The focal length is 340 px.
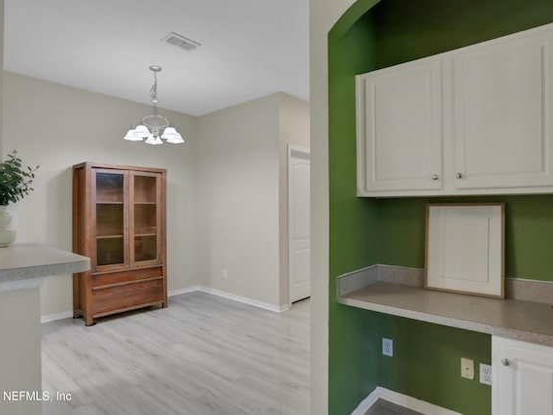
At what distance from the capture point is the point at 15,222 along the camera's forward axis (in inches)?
143

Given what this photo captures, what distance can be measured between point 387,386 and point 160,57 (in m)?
3.34

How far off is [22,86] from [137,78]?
1234mm

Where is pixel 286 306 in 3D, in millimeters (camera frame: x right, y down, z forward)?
(124, 1266, 4329)

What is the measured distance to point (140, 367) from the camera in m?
2.78

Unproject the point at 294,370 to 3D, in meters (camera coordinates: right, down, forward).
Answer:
(0.15, 1.33, 2.75)

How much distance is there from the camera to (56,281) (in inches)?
155

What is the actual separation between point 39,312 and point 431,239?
6.46 ft

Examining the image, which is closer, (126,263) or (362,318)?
(362,318)

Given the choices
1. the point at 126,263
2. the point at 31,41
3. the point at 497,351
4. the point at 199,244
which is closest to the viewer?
the point at 497,351

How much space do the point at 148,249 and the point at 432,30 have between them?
3.82m

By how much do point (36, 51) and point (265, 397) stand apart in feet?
11.6

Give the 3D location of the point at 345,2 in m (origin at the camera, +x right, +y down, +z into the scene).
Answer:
(0.35, -1.05, 1.74)

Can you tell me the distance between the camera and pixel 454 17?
1.99 meters

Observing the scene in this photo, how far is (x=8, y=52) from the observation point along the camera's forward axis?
10.2 feet

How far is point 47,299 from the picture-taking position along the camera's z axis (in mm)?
3859

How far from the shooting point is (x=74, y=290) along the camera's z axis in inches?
159

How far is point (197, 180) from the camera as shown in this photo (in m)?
5.37

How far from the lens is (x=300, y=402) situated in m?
2.32

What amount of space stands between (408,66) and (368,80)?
0.76 ft

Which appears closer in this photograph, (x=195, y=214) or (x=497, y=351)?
(x=497, y=351)

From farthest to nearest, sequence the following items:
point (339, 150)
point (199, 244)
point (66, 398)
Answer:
point (199, 244) > point (66, 398) > point (339, 150)
